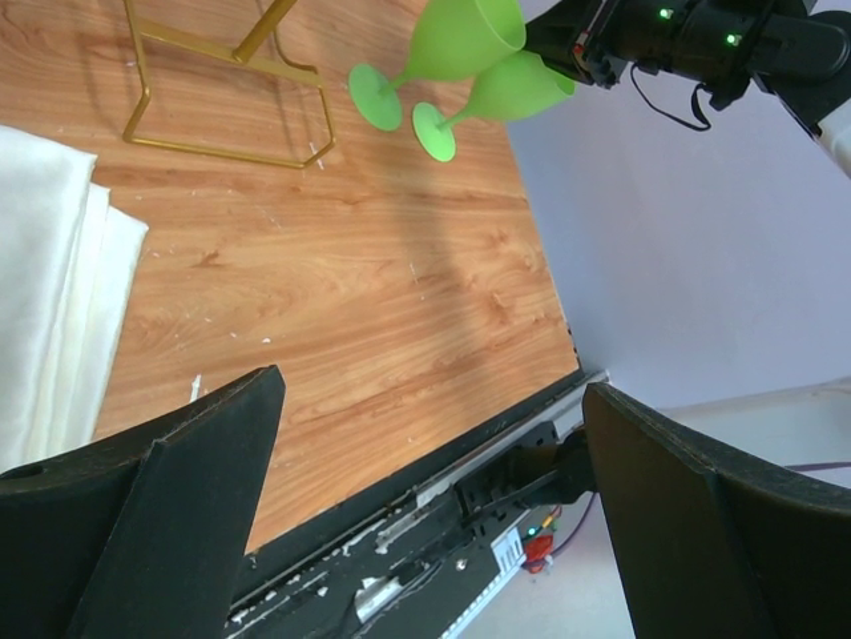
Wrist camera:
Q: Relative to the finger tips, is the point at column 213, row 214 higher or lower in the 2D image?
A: higher
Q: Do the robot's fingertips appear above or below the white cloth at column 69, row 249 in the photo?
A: below
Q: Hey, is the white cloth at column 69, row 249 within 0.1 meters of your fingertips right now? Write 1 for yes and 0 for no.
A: 0
